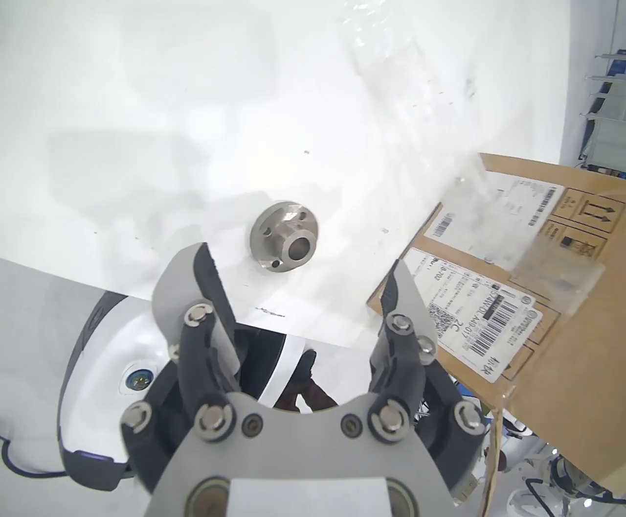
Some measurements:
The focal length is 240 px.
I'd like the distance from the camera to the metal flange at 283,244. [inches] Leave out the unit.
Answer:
6.3
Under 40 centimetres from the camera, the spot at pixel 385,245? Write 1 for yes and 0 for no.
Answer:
1
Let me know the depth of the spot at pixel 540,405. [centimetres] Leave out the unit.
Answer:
16.9
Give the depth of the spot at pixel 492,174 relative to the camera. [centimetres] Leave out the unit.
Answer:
25.5
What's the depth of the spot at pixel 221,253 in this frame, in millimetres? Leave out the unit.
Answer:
166
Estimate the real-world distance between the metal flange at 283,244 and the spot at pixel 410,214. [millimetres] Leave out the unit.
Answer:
179
